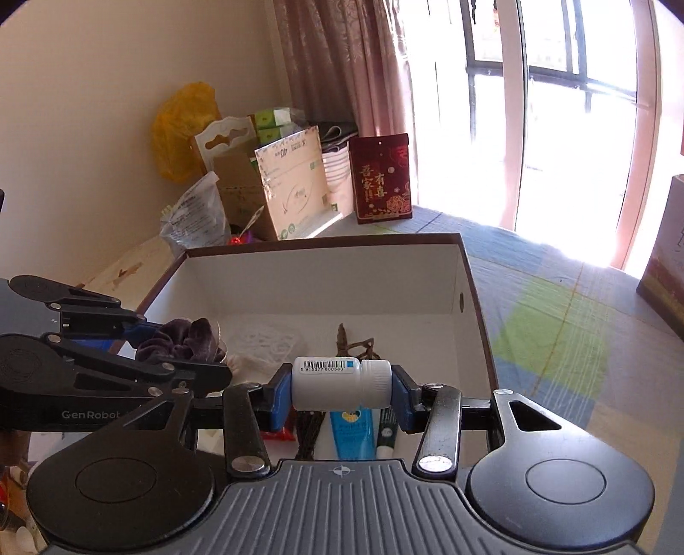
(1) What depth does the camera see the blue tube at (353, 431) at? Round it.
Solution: around 0.28 m
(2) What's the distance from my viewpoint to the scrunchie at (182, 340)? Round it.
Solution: around 0.18 m
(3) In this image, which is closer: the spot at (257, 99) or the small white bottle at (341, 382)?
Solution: the small white bottle at (341, 382)
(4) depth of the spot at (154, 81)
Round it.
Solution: around 1.13 m
